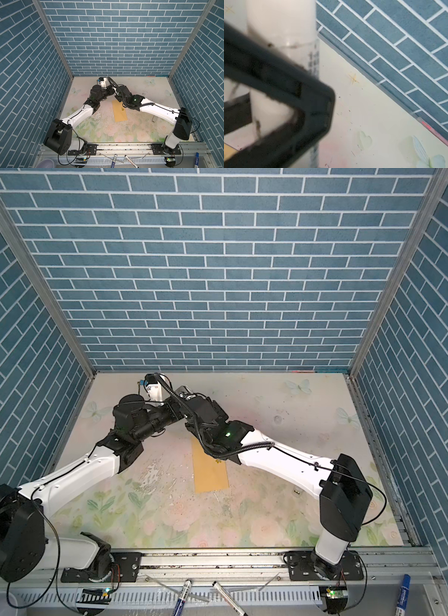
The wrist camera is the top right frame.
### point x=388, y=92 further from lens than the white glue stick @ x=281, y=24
yes

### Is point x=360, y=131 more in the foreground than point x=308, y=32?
no

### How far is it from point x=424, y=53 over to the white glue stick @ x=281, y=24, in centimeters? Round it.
about 50 cm

